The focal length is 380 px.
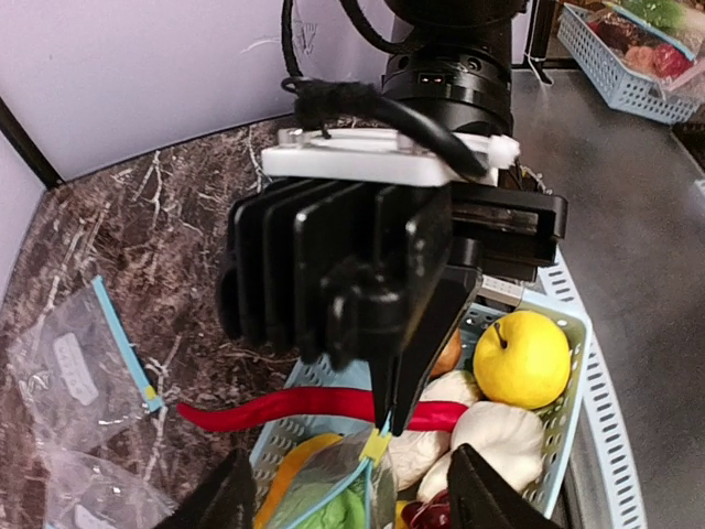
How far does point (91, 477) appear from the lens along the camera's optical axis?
0.966 feet

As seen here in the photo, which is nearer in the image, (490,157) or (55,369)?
(490,157)

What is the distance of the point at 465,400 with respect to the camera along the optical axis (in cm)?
26.8

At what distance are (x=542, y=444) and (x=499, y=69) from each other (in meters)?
0.242

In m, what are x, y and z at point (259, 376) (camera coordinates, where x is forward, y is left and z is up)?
(0.357, 0.083, -0.109)

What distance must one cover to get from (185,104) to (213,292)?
395mm

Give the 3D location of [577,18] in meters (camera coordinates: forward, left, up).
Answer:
(0.508, -0.442, 0.466)

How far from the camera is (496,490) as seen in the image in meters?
0.065

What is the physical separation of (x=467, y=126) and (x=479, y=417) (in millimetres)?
192

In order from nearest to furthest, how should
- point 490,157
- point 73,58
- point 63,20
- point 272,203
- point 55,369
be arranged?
point 272,203 < point 490,157 < point 55,369 < point 63,20 < point 73,58

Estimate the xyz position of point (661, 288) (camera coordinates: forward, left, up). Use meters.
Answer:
(0.337, -0.378, -0.026)

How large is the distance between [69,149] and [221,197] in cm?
44.7

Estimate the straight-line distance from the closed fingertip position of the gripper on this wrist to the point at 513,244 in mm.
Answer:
92

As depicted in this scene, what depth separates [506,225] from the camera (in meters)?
0.116

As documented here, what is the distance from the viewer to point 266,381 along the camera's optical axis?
353mm

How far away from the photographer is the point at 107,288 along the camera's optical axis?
44.0cm

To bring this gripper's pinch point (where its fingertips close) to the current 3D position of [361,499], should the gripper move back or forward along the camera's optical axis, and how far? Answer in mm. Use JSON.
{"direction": "forward", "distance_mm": 40}

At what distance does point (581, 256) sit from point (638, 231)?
10.9cm

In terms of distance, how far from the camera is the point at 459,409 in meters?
0.250

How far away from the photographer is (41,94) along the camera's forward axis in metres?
0.500

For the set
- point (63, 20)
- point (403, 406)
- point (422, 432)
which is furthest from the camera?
point (63, 20)

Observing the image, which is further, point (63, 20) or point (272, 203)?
point (63, 20)

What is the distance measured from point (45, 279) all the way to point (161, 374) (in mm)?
305

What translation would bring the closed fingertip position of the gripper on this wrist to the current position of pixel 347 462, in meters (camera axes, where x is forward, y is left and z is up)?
(0.080, 0.000, -0.044)

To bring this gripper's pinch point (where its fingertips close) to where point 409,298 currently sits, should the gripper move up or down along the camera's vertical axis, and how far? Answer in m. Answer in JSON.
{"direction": "up", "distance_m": 0.049}

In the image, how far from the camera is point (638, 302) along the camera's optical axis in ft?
1.099

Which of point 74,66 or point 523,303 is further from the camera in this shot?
point 74,66
